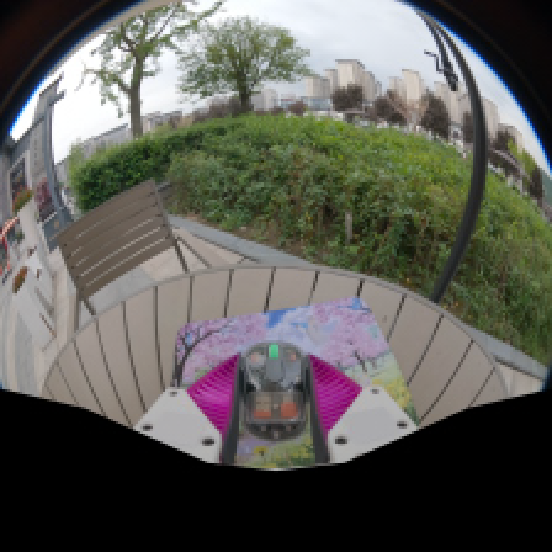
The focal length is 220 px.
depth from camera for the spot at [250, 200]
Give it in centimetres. 199.3
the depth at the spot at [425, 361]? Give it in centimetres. 21.0
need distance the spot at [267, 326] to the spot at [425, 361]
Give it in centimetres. 21.8
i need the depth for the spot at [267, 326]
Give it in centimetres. 27.7
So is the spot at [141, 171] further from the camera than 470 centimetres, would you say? nope
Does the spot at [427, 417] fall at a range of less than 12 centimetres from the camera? nope
